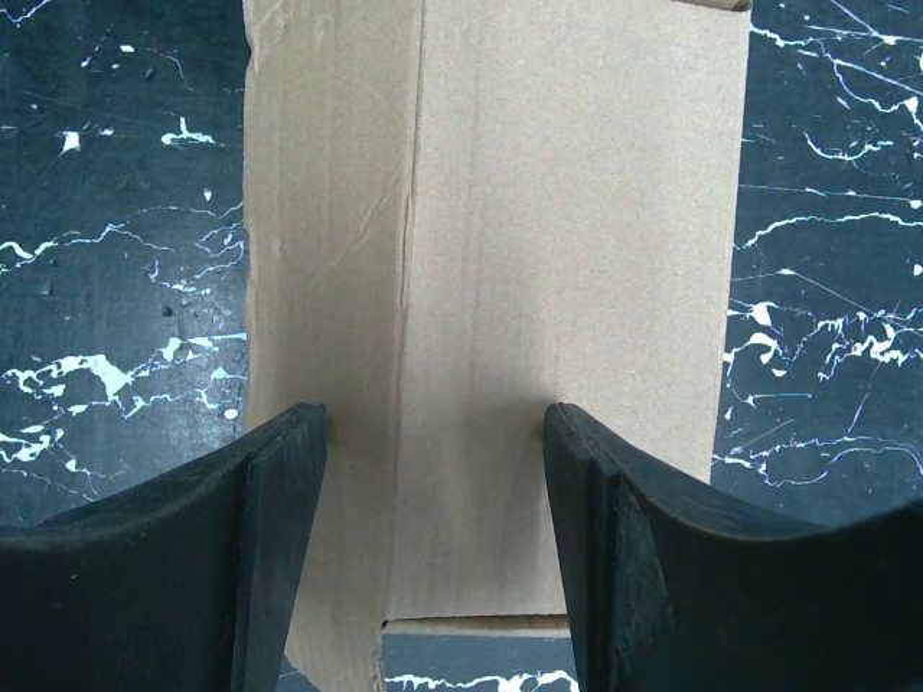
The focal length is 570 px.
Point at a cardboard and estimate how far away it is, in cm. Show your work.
Location: (492, 186)
Opposite edges: (251, 346), (721, 346)
Size in pixels = 721 − 251 = 470 px
Real size ≈ 13.0 cm
Distance from the camera = focal length × real size ÷ size in pixels = 570 × 13.0 ÷ 470 = 15.8 cm
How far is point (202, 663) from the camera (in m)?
0.080
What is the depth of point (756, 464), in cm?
22.2
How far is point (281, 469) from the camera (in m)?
0.114
